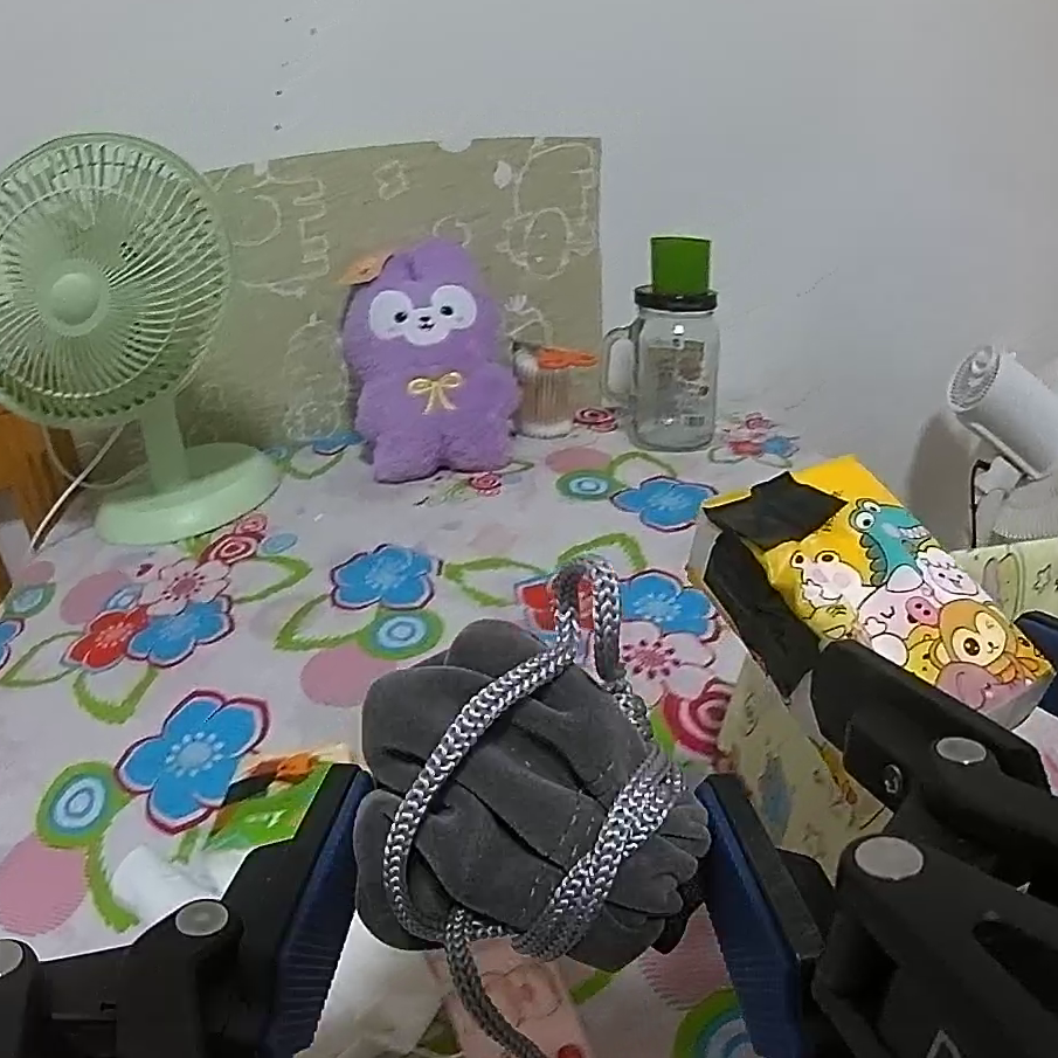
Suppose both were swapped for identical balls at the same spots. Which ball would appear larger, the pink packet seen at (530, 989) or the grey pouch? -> The grey pouch.
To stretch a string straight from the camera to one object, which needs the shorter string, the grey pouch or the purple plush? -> The grey pouch.
